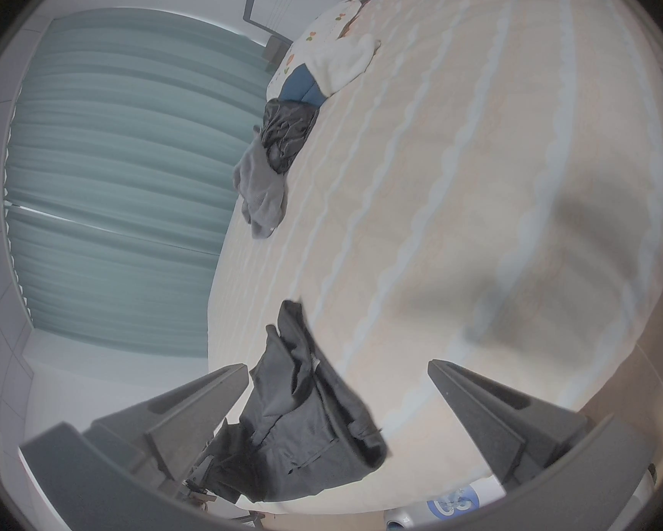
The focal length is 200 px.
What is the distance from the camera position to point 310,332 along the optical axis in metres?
0.25

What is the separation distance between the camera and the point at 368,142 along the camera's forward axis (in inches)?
8.80

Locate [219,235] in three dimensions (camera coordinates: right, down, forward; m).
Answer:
(-0.973, -0.260, 1.575)

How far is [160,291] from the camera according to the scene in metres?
1.51

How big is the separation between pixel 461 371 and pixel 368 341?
10.8 centimetres

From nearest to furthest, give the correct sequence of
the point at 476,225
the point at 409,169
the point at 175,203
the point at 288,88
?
the point at 476,225
the point at 409,169
the point at 288,88
the point at 175,203

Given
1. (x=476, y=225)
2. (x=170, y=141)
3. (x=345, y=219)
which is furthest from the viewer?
(x=170, y=141)

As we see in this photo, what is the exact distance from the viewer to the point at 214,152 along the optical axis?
1220mm

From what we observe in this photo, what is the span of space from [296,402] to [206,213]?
1667mm

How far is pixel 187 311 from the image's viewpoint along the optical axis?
5.770 ft

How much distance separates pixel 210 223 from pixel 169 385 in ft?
6.47

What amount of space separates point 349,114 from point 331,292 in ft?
0.92

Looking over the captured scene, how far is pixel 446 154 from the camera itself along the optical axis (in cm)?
13.9

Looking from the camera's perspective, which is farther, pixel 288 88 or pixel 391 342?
pixel 288 88

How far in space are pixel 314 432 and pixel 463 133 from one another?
1.067ft

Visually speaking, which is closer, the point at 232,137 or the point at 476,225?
the point at 476,225

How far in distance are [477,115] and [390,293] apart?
0.560ft

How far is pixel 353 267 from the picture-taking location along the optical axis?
20.6 centimetres

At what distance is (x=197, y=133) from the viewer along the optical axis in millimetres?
1083

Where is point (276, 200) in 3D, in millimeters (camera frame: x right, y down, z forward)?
(-112, -133, 388)

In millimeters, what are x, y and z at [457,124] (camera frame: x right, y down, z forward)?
(109, -123, 132)

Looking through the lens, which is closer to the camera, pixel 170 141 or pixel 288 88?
pixel 288 88

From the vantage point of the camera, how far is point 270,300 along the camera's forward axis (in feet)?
1.21
